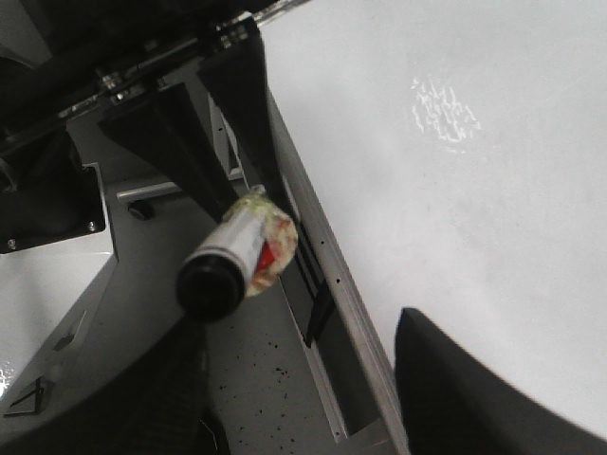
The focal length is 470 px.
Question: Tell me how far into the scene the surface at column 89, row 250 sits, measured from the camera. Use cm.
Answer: 43.8

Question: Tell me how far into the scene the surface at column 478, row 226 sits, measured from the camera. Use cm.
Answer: 29.6

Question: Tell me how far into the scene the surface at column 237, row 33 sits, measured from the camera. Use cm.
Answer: 15.7

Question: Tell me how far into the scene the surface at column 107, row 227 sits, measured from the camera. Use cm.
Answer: 44.5

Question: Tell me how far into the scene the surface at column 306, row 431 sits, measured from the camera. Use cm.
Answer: 103.0

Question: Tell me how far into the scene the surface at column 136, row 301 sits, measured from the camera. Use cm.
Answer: 122.0

